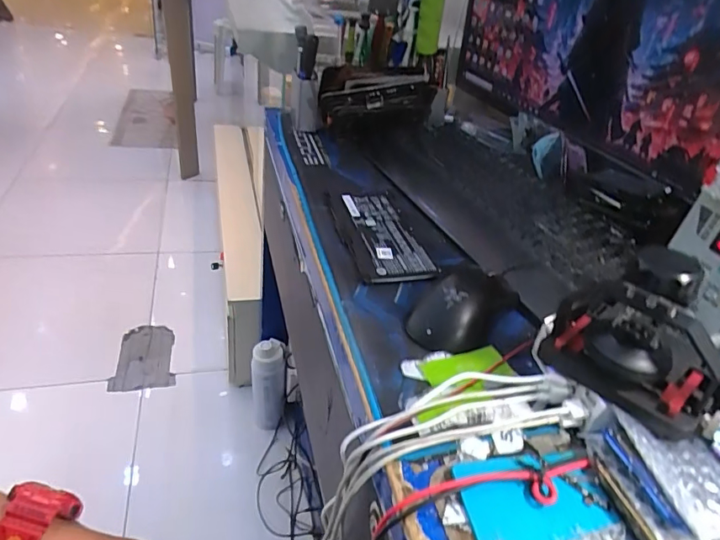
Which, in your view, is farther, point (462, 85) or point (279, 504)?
point (279, 504)

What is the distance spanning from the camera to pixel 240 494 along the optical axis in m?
1.708

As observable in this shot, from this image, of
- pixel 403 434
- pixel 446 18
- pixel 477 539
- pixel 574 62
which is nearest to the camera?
pixel 477 539

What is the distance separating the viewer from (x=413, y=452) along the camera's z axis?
335 mm

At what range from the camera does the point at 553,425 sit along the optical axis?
1.198 ft

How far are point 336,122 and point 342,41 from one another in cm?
19.1

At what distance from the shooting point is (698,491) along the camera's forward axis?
0.294 m

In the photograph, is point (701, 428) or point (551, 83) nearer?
point (701, 428)

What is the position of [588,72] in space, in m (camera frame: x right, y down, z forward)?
(0.323, -0.279, 0.691)

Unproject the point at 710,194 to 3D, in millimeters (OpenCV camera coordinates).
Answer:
(301, -65, 420)

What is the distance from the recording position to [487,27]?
889 mm

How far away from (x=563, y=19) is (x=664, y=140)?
249 millimetres

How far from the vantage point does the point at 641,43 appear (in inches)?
23.51

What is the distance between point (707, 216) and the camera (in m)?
0.429

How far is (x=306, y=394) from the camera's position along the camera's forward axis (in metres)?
1.120

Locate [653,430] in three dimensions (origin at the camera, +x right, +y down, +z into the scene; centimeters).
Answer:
(19.7, 10.8, 32.8)

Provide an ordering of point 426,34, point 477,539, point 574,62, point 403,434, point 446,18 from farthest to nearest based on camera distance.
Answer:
point 446,18
point 426,34
point 574,62
point 403,434
point 477,539

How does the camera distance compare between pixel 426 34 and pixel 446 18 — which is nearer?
pixel 426 34

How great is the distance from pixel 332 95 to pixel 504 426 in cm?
58.8

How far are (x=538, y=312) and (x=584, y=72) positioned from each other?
421 mm

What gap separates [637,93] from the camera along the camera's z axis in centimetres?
61.4

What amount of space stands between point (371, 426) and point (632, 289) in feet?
0.670

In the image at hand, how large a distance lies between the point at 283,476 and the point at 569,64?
997 millimetres
